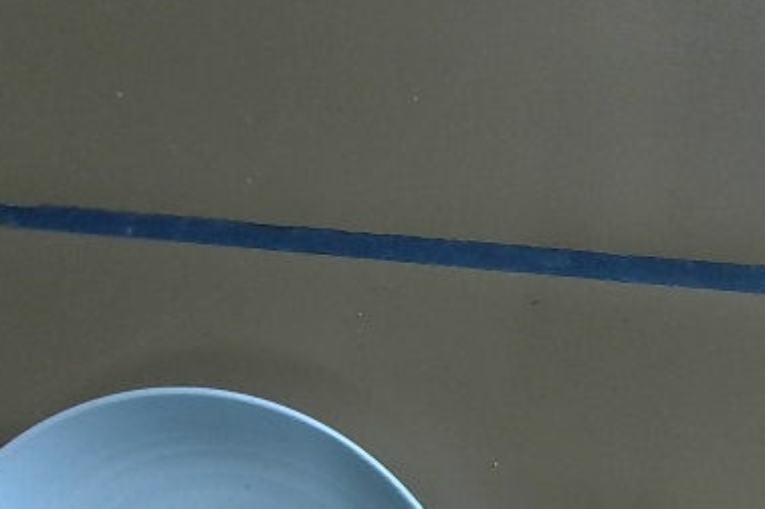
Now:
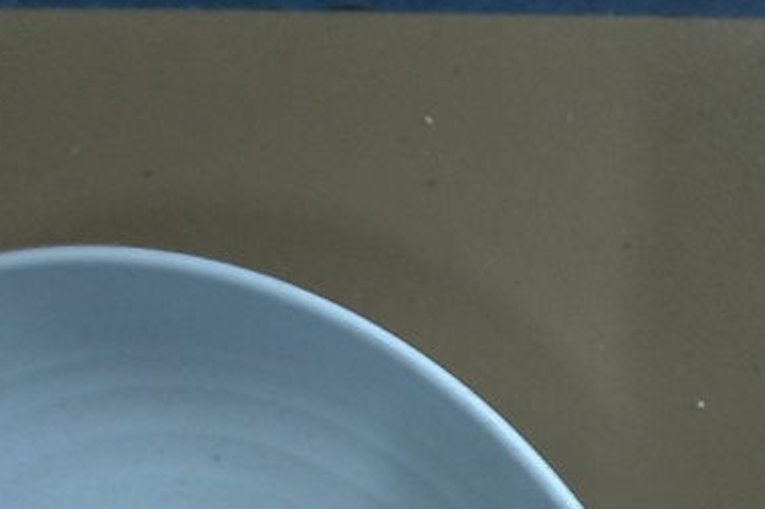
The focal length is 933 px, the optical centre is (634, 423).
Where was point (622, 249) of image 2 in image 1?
[456, 384]
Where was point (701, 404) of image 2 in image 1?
[496, 464]
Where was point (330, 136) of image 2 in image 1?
[306, 319]
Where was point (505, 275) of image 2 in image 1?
[397, 395]
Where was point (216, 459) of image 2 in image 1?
[247, 487]
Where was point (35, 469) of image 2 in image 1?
[149, 491]
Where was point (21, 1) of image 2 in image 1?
[134, 235]
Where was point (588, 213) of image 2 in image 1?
[439, 365]
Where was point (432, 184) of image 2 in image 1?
[360, 347]
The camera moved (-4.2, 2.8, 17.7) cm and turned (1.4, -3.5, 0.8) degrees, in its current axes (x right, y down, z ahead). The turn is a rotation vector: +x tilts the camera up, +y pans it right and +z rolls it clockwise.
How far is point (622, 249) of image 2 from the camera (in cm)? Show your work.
Same point in image 1: (456, 384)
Lens distortion: small
Without the rotation = (456, 384) rotated by (-1.4, 3.5, -0.8) degrees = (514, 409)
Disparity in y = 409 − 249 = 160 px
Pixels from centre = 409 − 423 = -14 px
Depth = (focal length × move down − pixels from centre × move ahead) ÷ disparity = (933 × 2.8 − (-14) × 17.7) ÷ 160 = (2612.4 − (-247.8)) ÷ 160 = 2860.2 ÷ 160 = 17.9 cm
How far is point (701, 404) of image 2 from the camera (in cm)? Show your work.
Same point in image 1: (496, 464)
Lens distortion: small
Without the rotation = (496, 464) rotated by (-1.4, 3.5, -0.8) degrees = (554, 488)
Disparity in x = 554 − 701 = -147 px
Pixels from centre = 554 − 634 = -80 px
Depth = (focal length × move right − pixels from centre × move ahead) ÷ disparity = (933 × (-4.2) − (-80) × 17.7) ÷ (-147) = (-3918.6 − (-1416)) ÷ (-147) = -2502.6 ÷ (-147) = 17.0 cm
